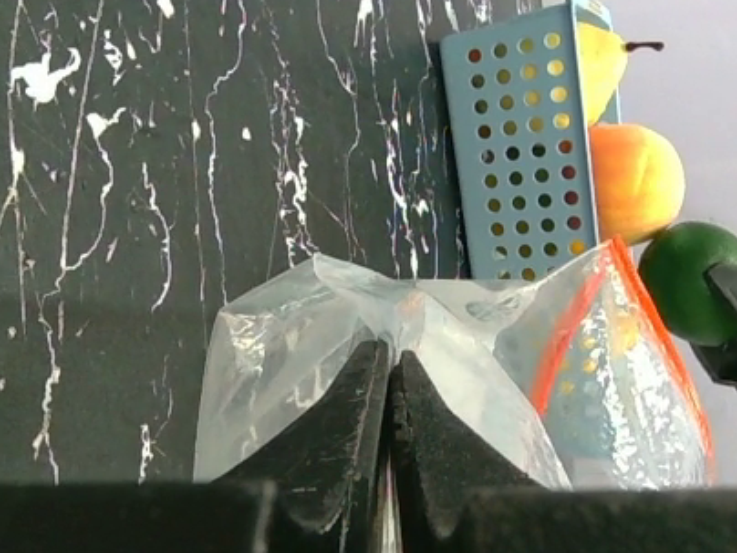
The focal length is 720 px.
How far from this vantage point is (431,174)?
405mm

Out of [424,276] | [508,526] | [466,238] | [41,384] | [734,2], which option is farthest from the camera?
[734,2]

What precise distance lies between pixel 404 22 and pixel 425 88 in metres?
0.040

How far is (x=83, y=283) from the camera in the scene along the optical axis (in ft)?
0.574

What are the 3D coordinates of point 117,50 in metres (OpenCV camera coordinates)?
(-0.066, -0.060, 0.190)

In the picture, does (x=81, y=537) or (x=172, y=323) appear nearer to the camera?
(x=81, y=537)

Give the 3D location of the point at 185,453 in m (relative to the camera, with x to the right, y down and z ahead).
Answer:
(-0.052, 0.050, 0.204)

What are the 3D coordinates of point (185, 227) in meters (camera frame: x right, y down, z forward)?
(-0.053, -0.014, 0.210)

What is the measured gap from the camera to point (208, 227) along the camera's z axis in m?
0.220

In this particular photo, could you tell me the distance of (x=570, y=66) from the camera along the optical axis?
385mm

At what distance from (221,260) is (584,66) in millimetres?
260

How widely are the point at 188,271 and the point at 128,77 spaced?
0.184ft

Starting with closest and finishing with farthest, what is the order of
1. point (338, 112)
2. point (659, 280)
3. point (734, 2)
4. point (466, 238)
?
1. point (338, 112)
2. point (659, 280)
3. point (466, 238)
4. point (734, 2)

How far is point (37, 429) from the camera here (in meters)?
0.160

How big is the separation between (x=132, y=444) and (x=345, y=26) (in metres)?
0.207

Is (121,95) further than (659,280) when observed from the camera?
No

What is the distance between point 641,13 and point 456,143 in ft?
1.603

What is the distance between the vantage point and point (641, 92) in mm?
781

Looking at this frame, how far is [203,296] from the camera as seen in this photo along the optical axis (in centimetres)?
21.6

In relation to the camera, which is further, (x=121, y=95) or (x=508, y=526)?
(x=121, y=95)

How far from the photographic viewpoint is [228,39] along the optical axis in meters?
0.236

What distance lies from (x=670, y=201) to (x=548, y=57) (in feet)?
0.363

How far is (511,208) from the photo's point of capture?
0.422 metres
